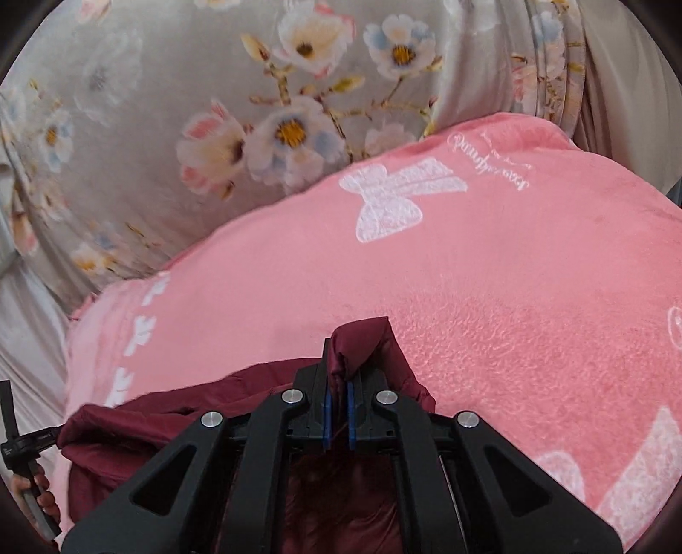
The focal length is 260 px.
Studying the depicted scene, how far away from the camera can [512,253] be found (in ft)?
0.838

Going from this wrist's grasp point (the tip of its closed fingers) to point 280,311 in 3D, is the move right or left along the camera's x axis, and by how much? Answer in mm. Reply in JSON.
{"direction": "left", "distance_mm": 80}

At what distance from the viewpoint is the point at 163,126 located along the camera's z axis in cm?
37.2

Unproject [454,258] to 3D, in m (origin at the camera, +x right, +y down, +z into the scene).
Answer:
(0.133, -0.021, 0.288)

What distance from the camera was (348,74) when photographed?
0.417 meters

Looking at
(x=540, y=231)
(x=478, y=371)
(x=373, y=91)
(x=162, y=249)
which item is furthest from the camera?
(x=162, y=249)

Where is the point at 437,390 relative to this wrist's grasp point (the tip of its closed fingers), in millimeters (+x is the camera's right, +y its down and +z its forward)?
(77, 55, 57)

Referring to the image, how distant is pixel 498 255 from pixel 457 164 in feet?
0.976

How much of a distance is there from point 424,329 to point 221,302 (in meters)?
0.332

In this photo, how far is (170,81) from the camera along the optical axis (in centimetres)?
31.3

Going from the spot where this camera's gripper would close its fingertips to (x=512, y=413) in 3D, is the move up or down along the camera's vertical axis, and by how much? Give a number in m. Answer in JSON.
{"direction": "down", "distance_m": 0.065}

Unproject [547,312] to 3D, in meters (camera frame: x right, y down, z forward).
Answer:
(0.192, 0.034, 0.187)

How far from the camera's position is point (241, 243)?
503 millimetres

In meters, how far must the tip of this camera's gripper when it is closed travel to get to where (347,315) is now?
0.162

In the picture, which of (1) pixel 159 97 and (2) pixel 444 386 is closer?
(2) pixel 444 386

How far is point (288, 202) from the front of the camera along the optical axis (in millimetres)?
578

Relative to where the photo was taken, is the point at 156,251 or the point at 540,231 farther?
the point at 156,251

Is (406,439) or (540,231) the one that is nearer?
(406,439)

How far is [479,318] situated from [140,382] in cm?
52.8

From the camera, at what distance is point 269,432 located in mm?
62

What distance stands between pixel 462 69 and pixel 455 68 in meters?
0.020

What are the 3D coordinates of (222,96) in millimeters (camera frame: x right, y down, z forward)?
(-227, -345, 381)

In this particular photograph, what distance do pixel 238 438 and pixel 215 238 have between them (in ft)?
1.961

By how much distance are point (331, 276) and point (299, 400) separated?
27.5cm

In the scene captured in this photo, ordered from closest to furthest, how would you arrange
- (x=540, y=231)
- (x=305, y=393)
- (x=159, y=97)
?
(x=305, y=393) < (x=540, y=231) < (x=159, y=97)

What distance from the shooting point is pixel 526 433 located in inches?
4.98

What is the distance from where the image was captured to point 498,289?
231 mm
